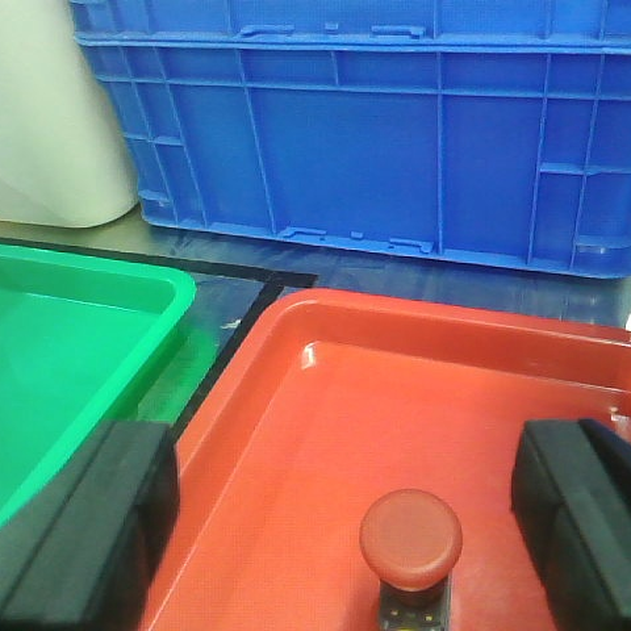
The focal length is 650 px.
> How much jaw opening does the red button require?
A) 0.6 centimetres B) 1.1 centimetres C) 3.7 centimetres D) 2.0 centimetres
C)
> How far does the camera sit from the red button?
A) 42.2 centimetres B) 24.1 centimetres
B)
